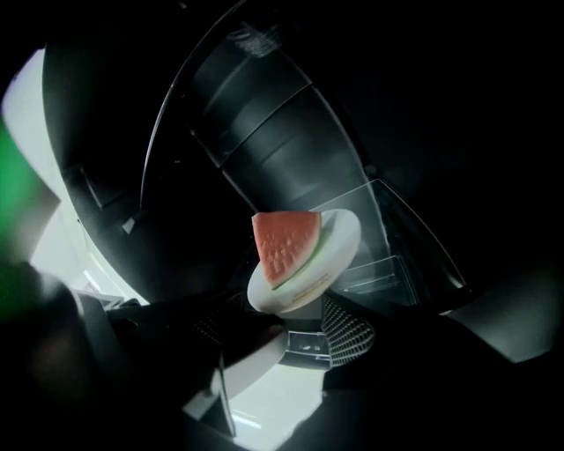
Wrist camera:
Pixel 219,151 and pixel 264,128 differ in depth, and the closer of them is pixel 264,128.
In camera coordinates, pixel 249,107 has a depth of 22.3 centimetres.
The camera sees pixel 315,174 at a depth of 27.4 centimetres.
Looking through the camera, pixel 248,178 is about 32.3 centimetres away.
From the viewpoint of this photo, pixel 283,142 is 25.3 centimetres away.
